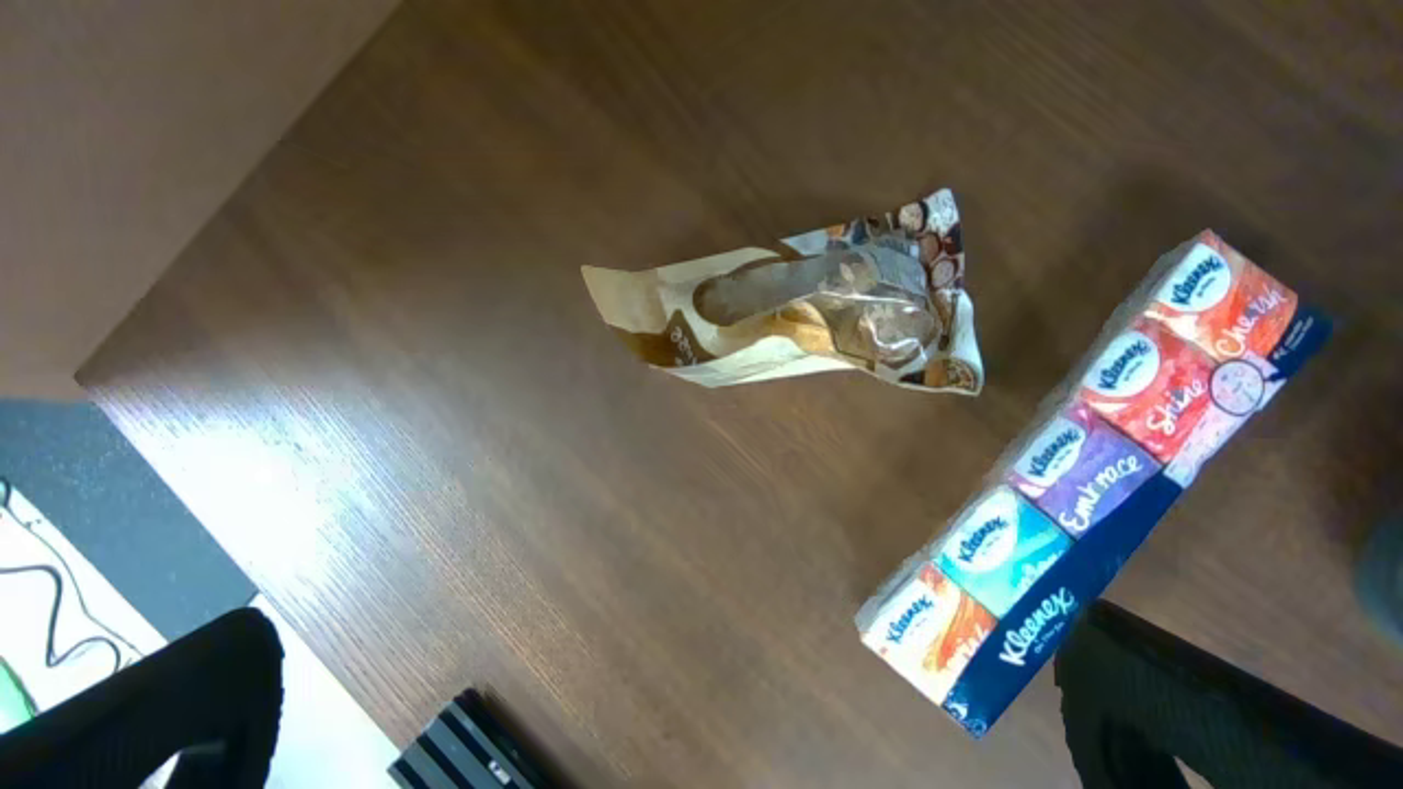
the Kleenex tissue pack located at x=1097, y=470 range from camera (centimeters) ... 34
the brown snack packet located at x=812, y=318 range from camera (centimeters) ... 38
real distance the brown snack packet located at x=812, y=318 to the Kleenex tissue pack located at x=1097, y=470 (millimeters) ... 157
